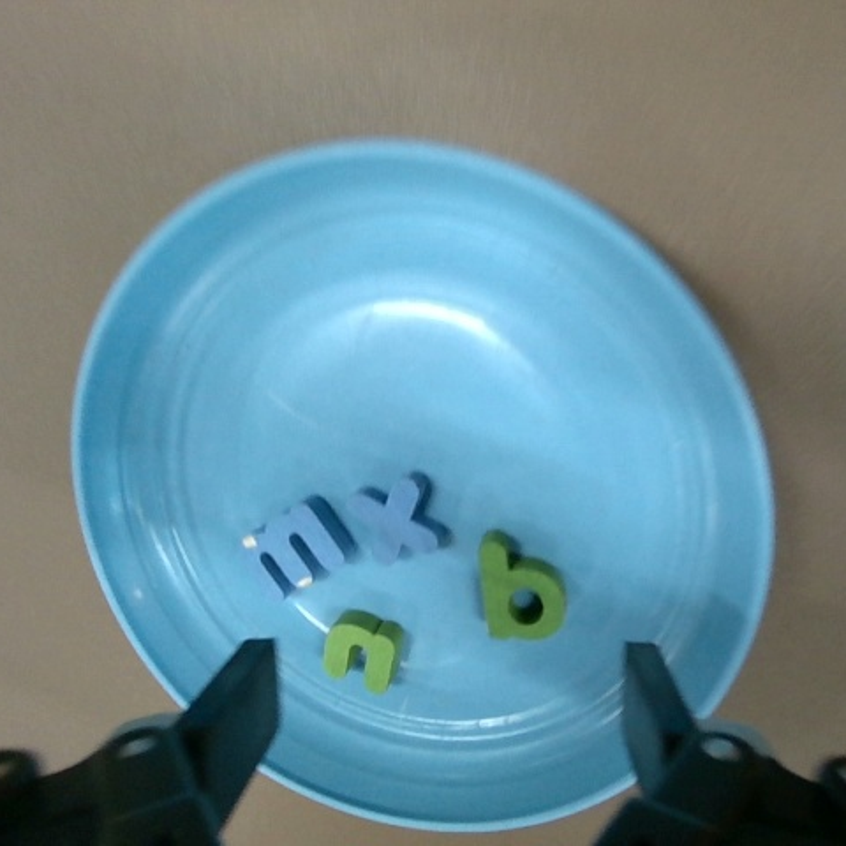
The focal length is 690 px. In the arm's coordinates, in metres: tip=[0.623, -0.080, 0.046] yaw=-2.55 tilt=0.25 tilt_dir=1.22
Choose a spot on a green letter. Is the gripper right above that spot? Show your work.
Green letter: at (524, 591)
Going straight down, the gripper lands at: (483, 610)
Error right in the picture ~ 0.011 m
Error up in the picture ~ 0.005 m
Picture right, in the arm's axes = (cos(yaw), sin(yaw)) = (cos(-2.55), sin(-2.55)) = (-0.830, -0.558)
Picture up, in the arm's axes = (-sin(yaw), cos(yaw)) = (0.558, -0.830)
Move = error right * picture right + error up * picture up = 0.011 * (-0.830, -0.558) + 0.005 * (0.558, -0.830) = (-0.006, -0.010) m
Goal = tip + move = (0.623, -0.080) + (-0.006, -0.010) = (0.617, -0.090) m
Distance to move = sqrt((-0.006)**2 + (-0.010)**2) = 0.012 m
Lined up (within 0.02 m)? 0.012 < 0.02, so yes
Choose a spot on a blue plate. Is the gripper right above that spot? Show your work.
Blue plate: at (367, 312)
Going straight down, the gripper lands at: (483, 610)
Error right in the picture ~ -0.033 m
Error up in the picture ~ 0.087 m
Picture right, in the arm's axes = (cos(yaw), sin(yaw)) = (cos(-2.55), sin(-2.55)) = (-0.830, -0.558)
Picture up, in the arm's axes = (-sin(yaw), cos(yaw)) = (0.558, -0.830)
Move = error right * picture right + error up * picture up = -0.033 * (-0.830, -0.558) + 0.087 * (0.558, -0.830) = (0.076, -0.054) m
Goal = tip + move = (0.623, -0.080) + (0.076, -0.054) = (0.699, -0.134) m
Distance to move = sqrt(0.076**2 + (-0.054)**2) = 0.093 m
Lined up (within 0.02 m)? 0.093 >= 0.02, so no
